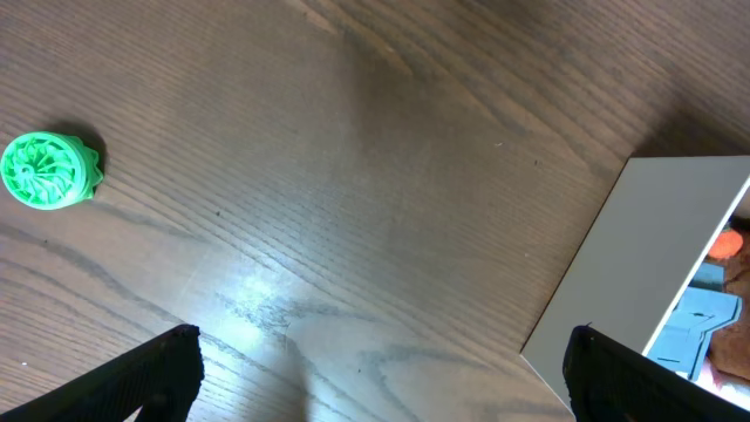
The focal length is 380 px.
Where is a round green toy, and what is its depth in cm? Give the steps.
Location: (53, 175)
Opposite edges: (42, 132), (59, 208)
Span in the image = √((59 − 42)² + (208 − 132)²) = 78 px
Real span ≈ 5.1 cm
Depth = focal length × real span ÷ span in the image = 380 × 5.1 ÷ 78 = 24.8 cm
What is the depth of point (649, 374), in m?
0.069
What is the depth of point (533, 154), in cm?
30.0
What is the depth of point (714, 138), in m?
0.309
